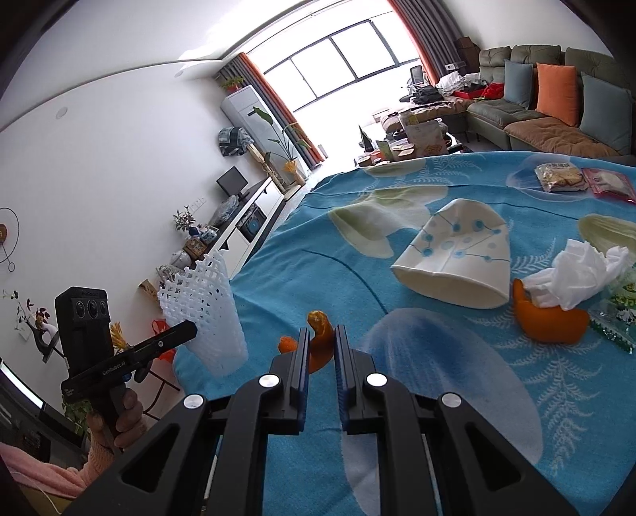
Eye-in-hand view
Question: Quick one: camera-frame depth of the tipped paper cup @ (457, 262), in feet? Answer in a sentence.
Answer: I'd estimate 0.5 ft.

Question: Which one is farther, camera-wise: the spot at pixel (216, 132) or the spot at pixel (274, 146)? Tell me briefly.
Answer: Farther: the spot at pixel (274, 146)

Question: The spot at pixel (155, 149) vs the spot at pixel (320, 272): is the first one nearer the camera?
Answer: no

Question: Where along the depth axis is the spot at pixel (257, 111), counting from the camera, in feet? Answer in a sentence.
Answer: The camera is 8.9 ft from the spot at pixel (257, 111).

